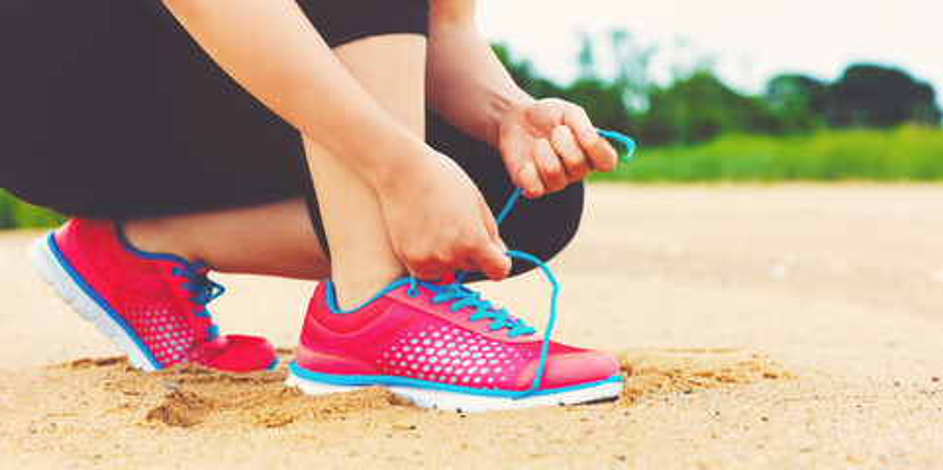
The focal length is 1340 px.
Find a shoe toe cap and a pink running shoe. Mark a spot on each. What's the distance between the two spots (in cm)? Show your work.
Shoe toe cap: at (571, 369), depth ≈ 105.3 cm
Pink running shoe: at (442, 353), depth ≈ 107.2 cm
Difference across the image ≈ 10.2 cm
Depth difference = 107.2 - 105.3 = 1.9 cm
Total distance = √(difference across the image² + depth difference²) = √(10.2² + 1.9²) = 10.4 cm
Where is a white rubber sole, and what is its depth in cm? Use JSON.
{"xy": [475, 400], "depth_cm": 105.2}
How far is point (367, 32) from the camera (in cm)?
104.5
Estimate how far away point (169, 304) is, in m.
1.277
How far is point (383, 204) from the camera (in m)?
1.037
